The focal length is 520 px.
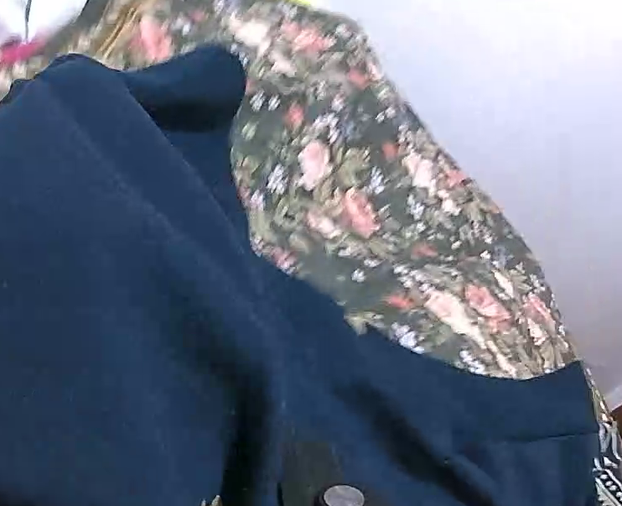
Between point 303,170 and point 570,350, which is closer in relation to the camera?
point 303,170

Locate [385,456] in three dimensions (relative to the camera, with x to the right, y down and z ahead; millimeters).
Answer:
(42, 105, 254)

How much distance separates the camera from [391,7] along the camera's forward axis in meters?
1.236

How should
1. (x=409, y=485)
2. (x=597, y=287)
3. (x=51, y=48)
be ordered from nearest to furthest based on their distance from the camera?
1. (x=409, y=485)
2. (x=51, y=48)
3. (x=597, y=287)

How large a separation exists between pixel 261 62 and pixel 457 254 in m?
0.301

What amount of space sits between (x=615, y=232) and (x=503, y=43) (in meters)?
0.778

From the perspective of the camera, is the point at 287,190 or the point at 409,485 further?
the point at 287,190

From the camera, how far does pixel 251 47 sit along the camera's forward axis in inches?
20.02

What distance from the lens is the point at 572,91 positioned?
130.9cm

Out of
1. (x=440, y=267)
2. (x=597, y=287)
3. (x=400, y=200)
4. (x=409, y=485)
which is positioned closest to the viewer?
(x=409, y=485)

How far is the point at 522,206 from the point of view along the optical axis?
1.563m

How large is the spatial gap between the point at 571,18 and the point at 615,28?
0.152 metres

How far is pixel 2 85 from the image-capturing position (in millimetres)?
295

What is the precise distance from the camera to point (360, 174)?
1.805 ft

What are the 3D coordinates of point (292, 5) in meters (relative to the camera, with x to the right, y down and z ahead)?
(-0.012, -0.311, 0.600)

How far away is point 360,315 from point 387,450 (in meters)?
0.106

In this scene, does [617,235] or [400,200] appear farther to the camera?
[617,235]

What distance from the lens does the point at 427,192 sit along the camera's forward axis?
61.4cm

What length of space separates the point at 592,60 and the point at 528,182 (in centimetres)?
43.5

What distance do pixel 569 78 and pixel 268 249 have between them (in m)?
1.313

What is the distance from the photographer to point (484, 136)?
1.432 metres

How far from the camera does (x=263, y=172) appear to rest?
0.452 meters

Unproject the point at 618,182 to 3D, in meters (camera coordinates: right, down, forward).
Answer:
(1.015, -0.230, 1.458)
